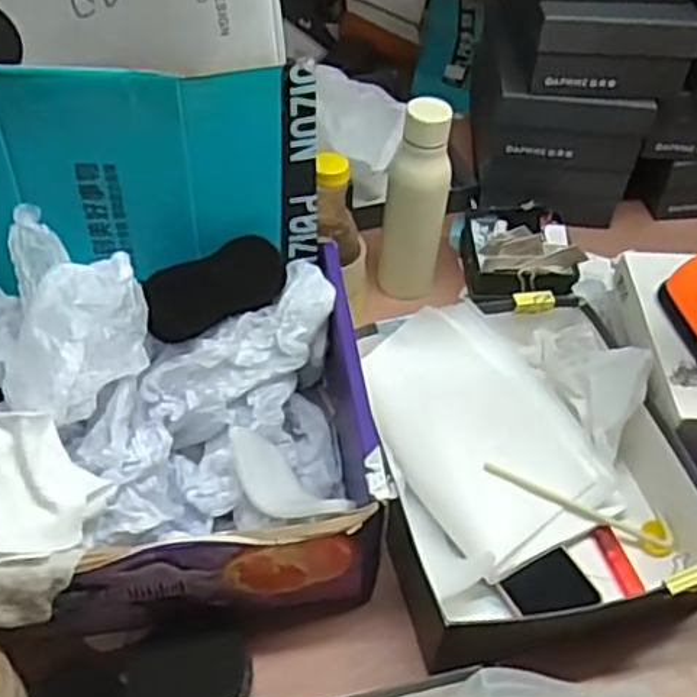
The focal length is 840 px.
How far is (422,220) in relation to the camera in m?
0.914

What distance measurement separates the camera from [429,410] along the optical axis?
77.1cm

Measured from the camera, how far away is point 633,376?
2.488 feet

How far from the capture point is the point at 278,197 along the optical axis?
29.20 inches

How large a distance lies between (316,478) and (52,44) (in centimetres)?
40.5

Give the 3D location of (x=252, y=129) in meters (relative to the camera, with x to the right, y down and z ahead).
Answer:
(-0.079, -0.181, 0.690)

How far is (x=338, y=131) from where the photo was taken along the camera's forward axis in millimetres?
976

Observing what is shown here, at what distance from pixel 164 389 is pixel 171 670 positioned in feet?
0.704

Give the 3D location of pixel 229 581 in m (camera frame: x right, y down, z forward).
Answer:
(-0.091, 0.180, 0.663)

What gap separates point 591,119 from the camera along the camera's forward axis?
0.956 metres

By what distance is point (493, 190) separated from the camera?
1045 mm

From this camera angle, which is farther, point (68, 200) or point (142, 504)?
point (68, 200)

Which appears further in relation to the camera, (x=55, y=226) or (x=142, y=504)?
(x=55, y=226)

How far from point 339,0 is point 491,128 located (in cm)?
175.5

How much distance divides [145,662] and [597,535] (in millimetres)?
401

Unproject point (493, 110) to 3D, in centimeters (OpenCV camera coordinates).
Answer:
(17.2, -28.2, 97.8)

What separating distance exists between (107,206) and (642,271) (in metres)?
0.525

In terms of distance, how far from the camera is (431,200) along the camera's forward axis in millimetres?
895

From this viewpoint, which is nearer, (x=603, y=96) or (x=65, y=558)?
(x=65, y=558)

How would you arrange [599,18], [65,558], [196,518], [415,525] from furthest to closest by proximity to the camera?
[599,18] → [415,525] → [196,518] → [65,558]

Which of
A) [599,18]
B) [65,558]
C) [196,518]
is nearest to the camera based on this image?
[65,558]

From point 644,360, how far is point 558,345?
9.2cm

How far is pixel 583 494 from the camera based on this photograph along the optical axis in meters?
0.762
